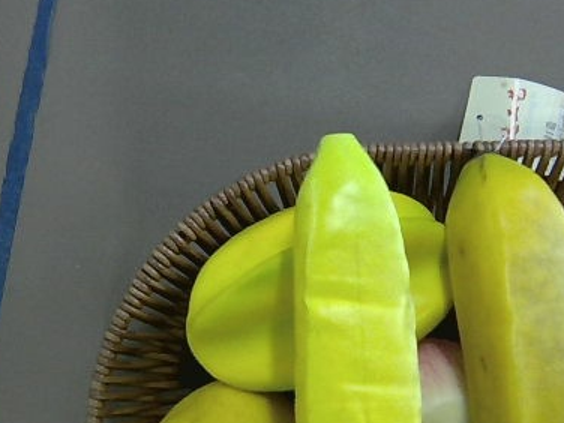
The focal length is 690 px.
(1) In terms of depth, which comes first from the camera: the point at column 446, row 71 or the point at column 434, row 303?
Solution: the point at column 434, row 303
(2) Is distance camera to the point at column 321, row 101 smaller than 30 in? Yes or no?
Solution: yes
(3) I want to know how far the point at column 251, row 6 is from the camera.
Solution: approx. 12.8 in
(4) Between the point at column 134, row 116 and the point at column 339, row 225, what's closest to the camera?
Solution: the point at column 339, row 225
(5) Looking at this photo, what's the depth of the point at column 98, row 174?
Solution: approx. 12.3 in
(6) Could you tell me how far apart the point at column 134, row 116 and the point at column 339, row 225 really are?
Solution: approx. 5.7 in
(7) The point at column 251, row 6 to the point at column 434, row 303, how far?
Solution: approx. 6.5 in
